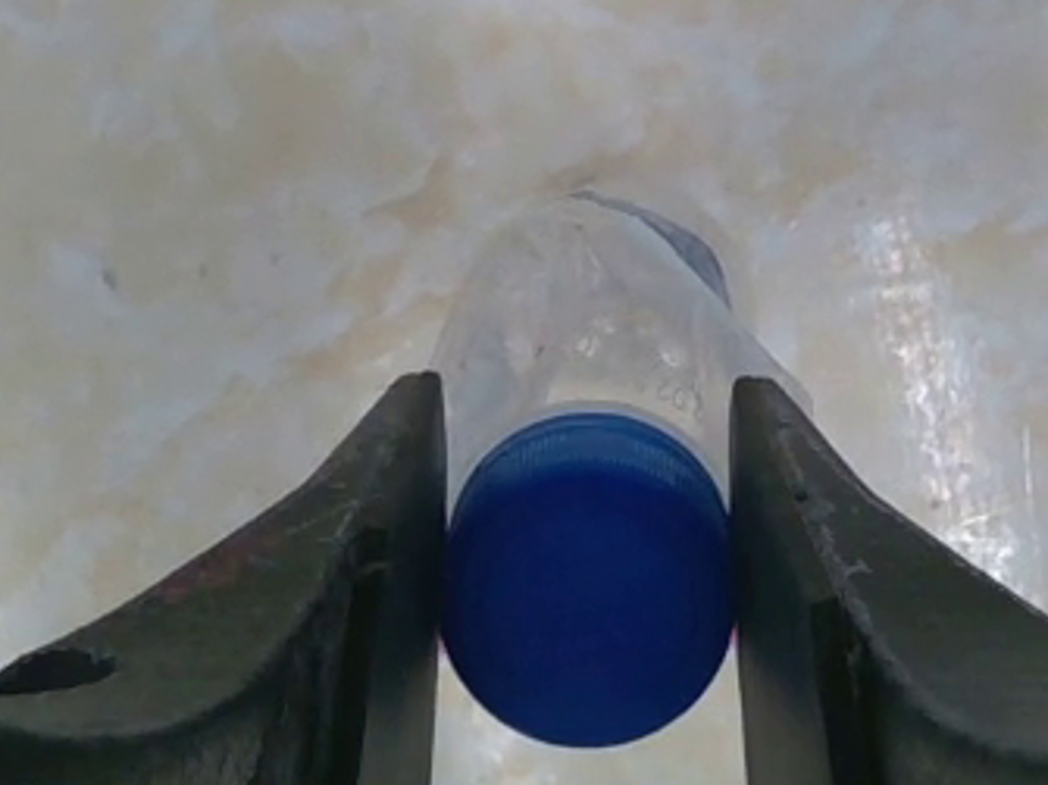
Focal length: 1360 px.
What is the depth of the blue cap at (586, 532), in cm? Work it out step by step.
Physical size ~ 3.1 cm
Edge pixels: (586, 414), (586, 745)
Size in pixels = 745 - 414 = 331 px
Distance from the camera = focal length * physical size / size in pixels = 1360 * 3.1 / 331 = 12.7 cm
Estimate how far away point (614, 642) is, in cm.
12.5
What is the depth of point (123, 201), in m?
0.362
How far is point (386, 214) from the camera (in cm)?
36.2
